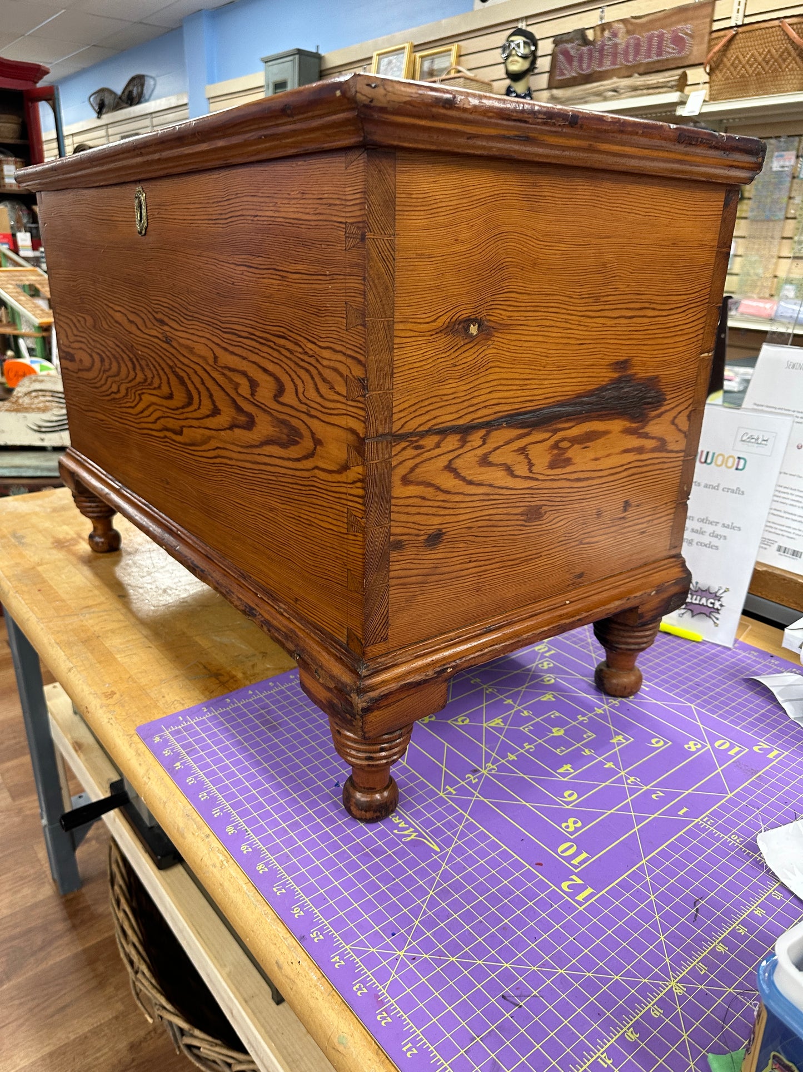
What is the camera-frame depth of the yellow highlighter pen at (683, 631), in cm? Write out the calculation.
Edges: (659, 624), (702, 640)
True span parallel to the image plane ≈ 6.1 cm
Span in the image = √((702 − 659)² + (640 − 624)²) = 46 px
Focal length ≈ 750 px
Distance from the camera = focal length × true span / span in the image = 750 × 6.1 / 46 = 99.5 cm
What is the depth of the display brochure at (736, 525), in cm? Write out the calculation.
Edges: (750, 410), (705, 641)
True span parallel to the image plane ≈ 29.5 cm
Span in the image = √((750 − 705)² + (641 − 410)²) = 235 px
Distance from the camera = focal length × true span / span in the image = 750 × 29.5 / 235 = 94.1 cm
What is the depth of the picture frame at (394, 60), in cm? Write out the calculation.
Edges: (372, 59), (410, 59)
True span parallel to the image plane ≈ 18.2 cm
Span in the image = 410 − 372 = 38 px
Distance from the camera = focal length × true span / span in the image = 750 × 18.2 / 38 = 359.2 cm
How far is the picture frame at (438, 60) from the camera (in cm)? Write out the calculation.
Edges: (413, 69), (456, 59)
True span parallel to the image plane ≈ 20.1 cm
Span in the image = √((456 − 413)² + (69 − 59)²) = 44 px
Distance from the camera = focal length × true span / span in the image = 750 × 20.1 / 44 = 342.6 cm
